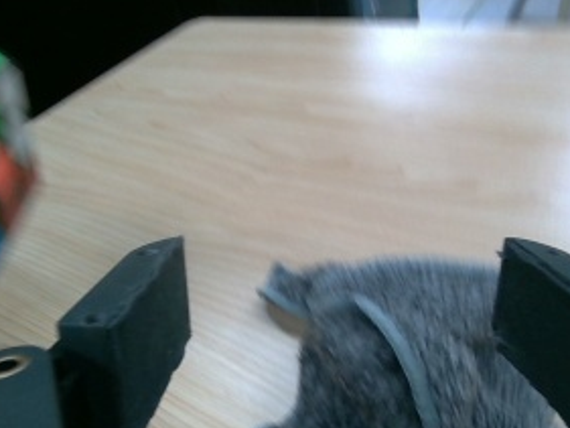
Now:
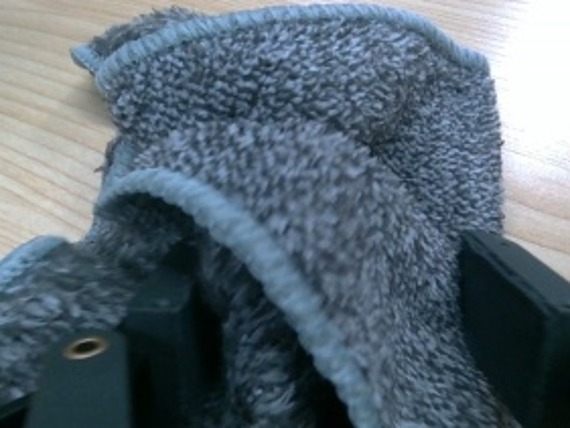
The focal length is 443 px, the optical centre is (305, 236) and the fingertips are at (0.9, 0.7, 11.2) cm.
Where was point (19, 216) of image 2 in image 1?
[239, 386]
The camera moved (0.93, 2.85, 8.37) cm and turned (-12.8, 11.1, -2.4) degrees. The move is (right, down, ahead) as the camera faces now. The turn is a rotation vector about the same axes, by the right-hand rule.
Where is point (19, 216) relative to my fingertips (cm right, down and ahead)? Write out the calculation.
In image 1: (239, 386)
Lens distortion: small
Without the rotation = (239, 386) rotated by (12.8, -11.1, 2.4) degrees = (148, 282)
Disparity in x = 148 − 19 = 129 px
Pixels from centre = 148 − 305 = -157 px
Depth = (focal length × move right − pixels from centre × move ahead) / disparity = (443 × 0.93 − (-157) × 8.37) / 129 = (411.99 − (-1314.09)) / 129 = 1726.08 / 129 = 13.4 cm
Right of the camera = (x − centre x) × depth / focal length = (19 − 305) × 13.4 / 443 = -8.7 cm
Down from the camera = (y − centre y) × depth / focal length = (216 − 236) × 13.4 / 443 = -0.6 cm
From the fingertips = (right, down, depth) − fingertips = (-8.7, -0.6, 13.4) − (0.9, 0.7, 11.2) = (-9.6, -1.3, 2.2) cm
Between the fingers? no
